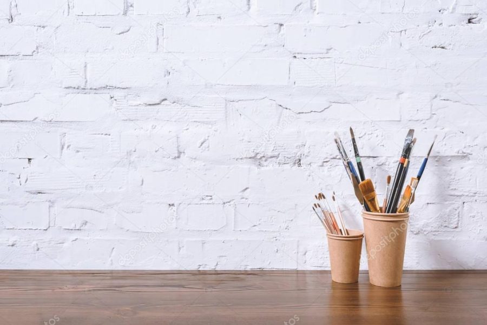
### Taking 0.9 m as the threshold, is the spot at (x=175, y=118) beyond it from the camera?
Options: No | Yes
Yes

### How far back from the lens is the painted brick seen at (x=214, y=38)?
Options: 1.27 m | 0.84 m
1.27 m

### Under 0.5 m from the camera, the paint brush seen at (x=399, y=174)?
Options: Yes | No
No

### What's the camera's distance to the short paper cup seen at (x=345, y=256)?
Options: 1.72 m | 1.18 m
1.18 m

